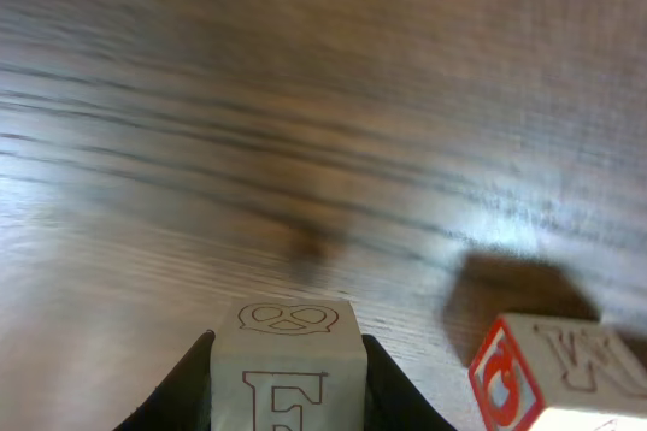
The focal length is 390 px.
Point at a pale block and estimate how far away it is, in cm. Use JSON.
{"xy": [287, 350], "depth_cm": 7.3}
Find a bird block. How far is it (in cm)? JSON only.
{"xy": [558, 377], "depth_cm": 9.3}
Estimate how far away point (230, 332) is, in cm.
8.0
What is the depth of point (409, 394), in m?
0.065
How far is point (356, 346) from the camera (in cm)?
7.5
